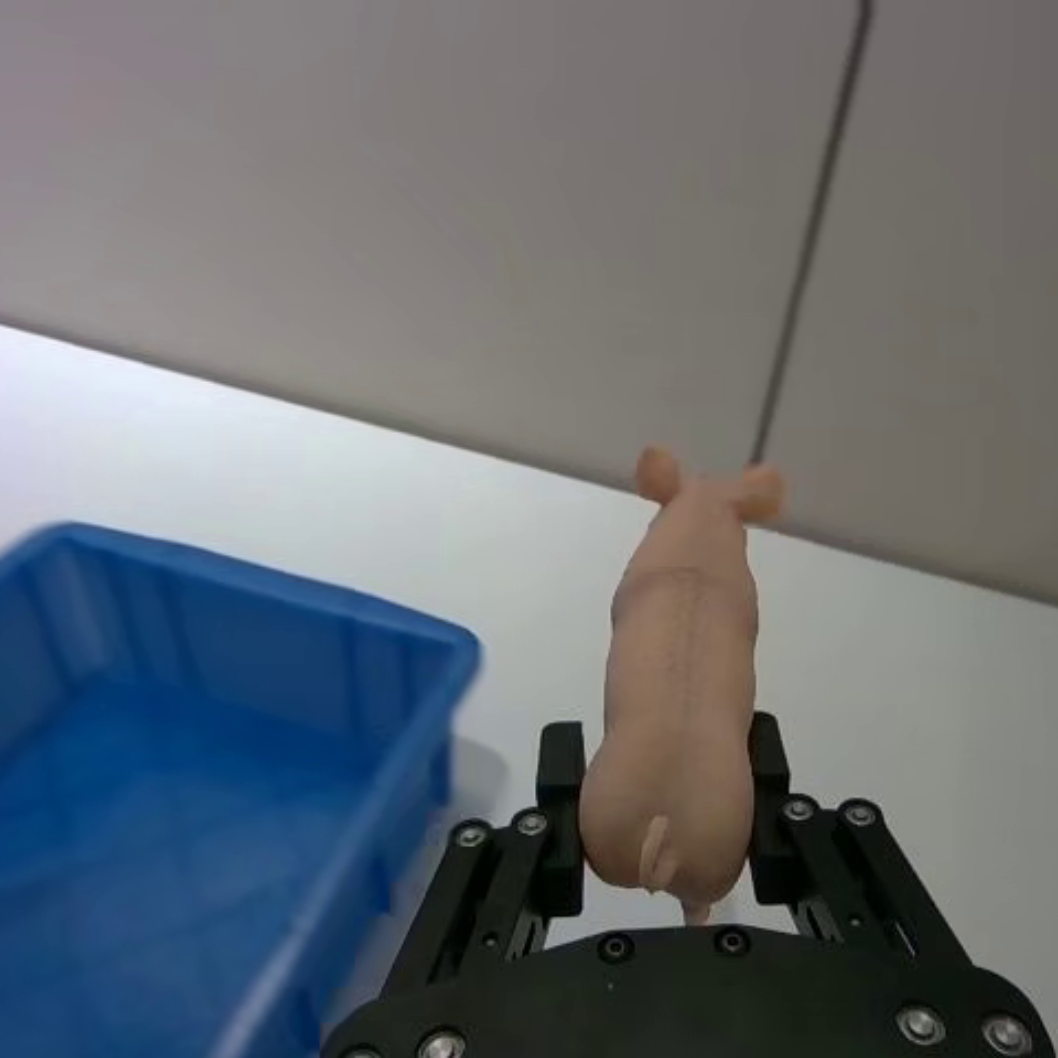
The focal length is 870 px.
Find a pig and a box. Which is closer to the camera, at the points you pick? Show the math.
Pig: pixel (684, 649), depth ≈ 16.3 cm
Box: pixel (219, 640), depth ≈ 33.6 cm
Compare the depths: 16.3 < 33.6
Answer: pig
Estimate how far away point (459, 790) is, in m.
0.344
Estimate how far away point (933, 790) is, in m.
0.377
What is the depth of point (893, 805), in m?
0.368
